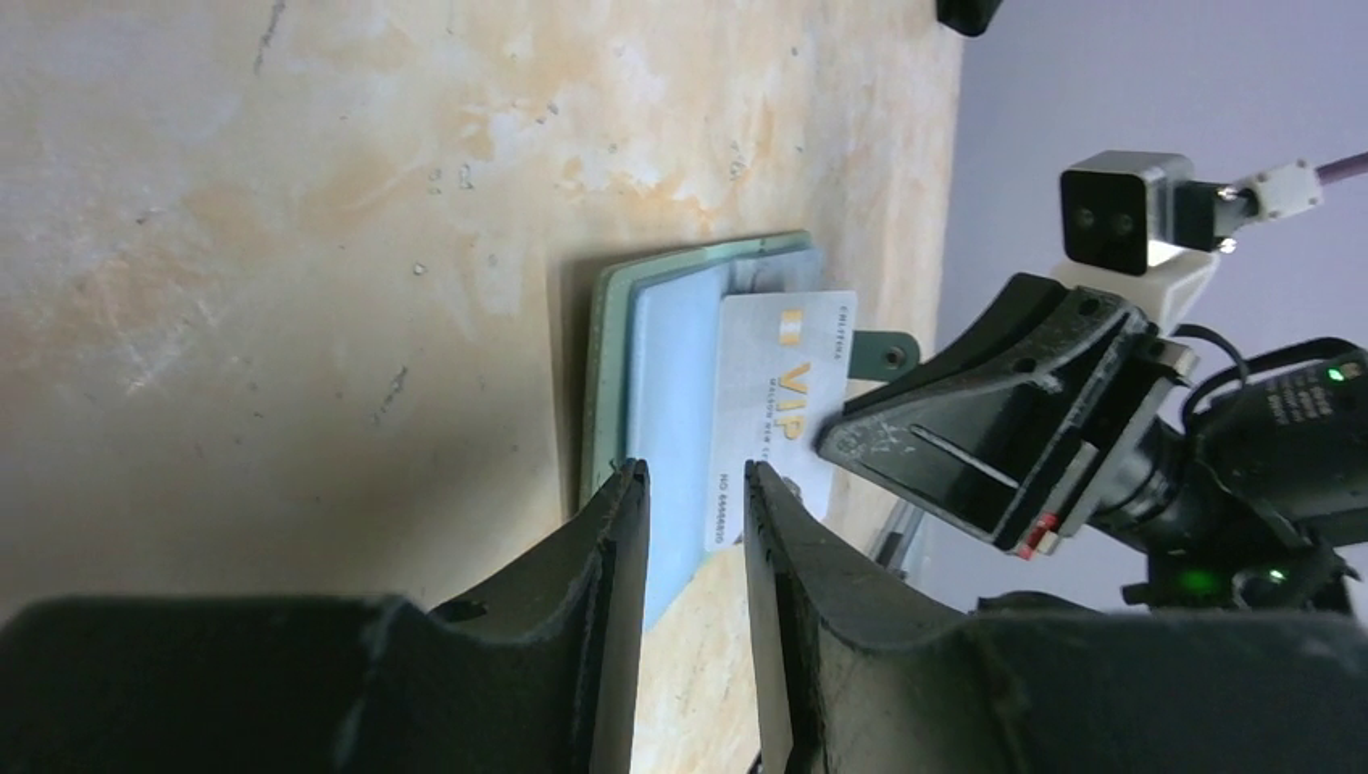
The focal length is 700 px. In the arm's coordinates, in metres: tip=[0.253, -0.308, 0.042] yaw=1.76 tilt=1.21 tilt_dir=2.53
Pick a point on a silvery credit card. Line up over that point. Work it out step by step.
Silvery credit card: pixel (786, 331)
Spot straight below the gripper: (576, 459)
Error right in the image: about 0.081 m
Error up in the image: about 0.026 m
Image right, in the arm's axes = (cos(yaw), sin(yaw)) = (cos(1.76), sin(1.76)) = (-0.188, 0.982)
Image up, in the arm's axes = (-sin(yaw), cos(yaw)) = (-0.982, -0.188)
Move = error right * image right + error up * image up = 0.081 * (-0.188, 0.982) + 0.026 * (-0.982, -0.188) = (-0.041, 0.075) m
New position = tip + move = (0.253, -0.308) + (-0.041, 0.075) = (0.212, -0.233) m
Distance to move = sqrt((-0.041)^2 + 0.075^2) = 0.085 m
Lined up before the move (within 0.02 m)? 0.085 >= 0.02, so no
